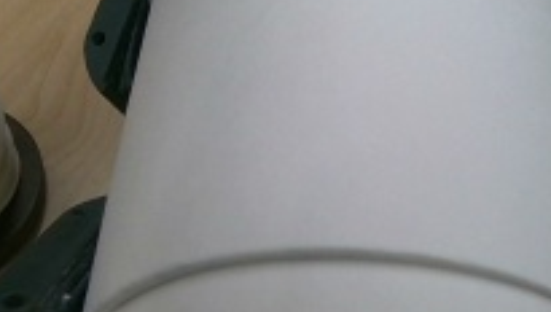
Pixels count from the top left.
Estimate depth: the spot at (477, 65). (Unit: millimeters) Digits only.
63
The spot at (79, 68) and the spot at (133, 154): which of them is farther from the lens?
spot at (79, 68)
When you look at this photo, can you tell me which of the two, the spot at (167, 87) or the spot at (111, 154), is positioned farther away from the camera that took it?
spot at (111, 154)
